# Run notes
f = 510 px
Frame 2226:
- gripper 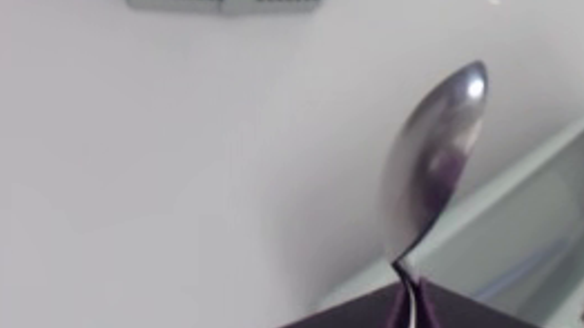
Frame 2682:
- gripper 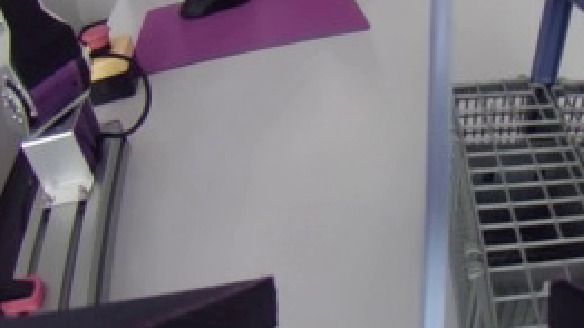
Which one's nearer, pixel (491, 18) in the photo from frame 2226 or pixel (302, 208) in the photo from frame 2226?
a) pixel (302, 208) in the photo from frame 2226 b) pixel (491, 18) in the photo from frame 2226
a
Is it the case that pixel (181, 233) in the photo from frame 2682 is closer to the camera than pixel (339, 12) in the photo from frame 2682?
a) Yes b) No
a
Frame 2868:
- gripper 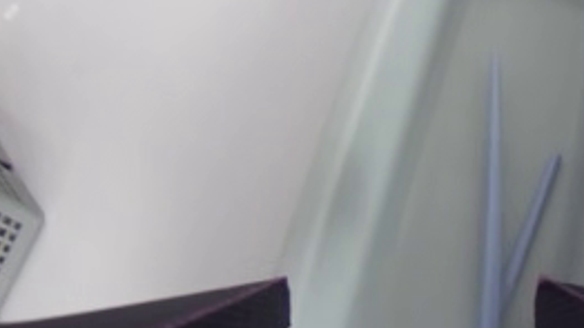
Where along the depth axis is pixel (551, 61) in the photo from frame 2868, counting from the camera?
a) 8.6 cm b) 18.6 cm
b
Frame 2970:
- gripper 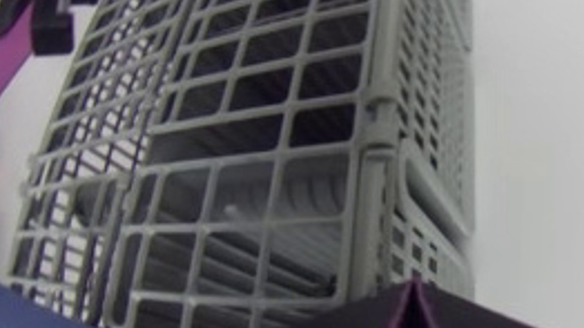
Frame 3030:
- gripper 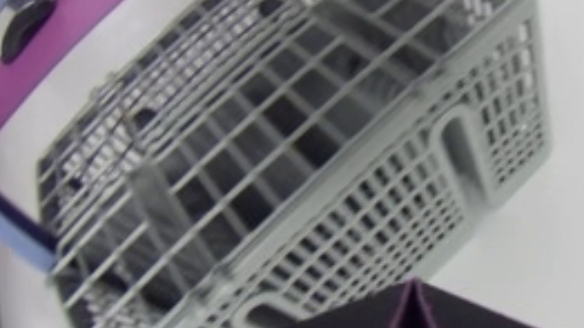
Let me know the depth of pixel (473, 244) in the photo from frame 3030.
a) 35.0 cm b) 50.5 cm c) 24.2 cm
c
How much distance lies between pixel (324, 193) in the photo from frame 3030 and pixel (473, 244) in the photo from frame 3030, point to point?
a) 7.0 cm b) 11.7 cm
b
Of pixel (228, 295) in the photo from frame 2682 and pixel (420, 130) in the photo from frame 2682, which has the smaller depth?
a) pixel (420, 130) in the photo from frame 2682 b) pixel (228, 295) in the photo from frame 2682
b
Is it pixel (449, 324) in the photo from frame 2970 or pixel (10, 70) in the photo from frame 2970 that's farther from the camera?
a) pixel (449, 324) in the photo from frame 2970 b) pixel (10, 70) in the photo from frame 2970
b
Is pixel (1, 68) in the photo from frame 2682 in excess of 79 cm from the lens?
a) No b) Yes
a
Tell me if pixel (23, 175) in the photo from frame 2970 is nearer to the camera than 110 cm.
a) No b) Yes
b
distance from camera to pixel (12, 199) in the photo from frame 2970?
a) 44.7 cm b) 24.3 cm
a
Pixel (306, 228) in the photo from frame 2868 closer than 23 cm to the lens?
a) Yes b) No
a
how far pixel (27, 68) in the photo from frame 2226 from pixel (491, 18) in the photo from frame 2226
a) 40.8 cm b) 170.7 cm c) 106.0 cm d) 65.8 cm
a
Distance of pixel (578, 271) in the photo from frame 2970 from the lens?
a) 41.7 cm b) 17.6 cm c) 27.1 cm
b
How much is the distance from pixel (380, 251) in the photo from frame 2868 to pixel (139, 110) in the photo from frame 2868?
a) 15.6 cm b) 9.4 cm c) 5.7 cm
a
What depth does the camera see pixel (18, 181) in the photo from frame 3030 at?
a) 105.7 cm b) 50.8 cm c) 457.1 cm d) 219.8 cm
b
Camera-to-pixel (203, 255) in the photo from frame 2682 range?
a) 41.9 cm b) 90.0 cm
a
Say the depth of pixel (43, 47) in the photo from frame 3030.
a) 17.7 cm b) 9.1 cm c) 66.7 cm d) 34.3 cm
c
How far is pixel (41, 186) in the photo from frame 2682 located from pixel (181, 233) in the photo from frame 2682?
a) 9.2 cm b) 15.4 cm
b
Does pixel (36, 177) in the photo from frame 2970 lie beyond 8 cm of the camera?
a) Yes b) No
a
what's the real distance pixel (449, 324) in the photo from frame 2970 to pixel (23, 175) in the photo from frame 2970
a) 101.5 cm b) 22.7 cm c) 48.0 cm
c
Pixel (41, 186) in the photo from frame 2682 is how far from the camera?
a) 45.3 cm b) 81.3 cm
a
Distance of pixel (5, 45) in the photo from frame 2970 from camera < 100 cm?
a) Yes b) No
a
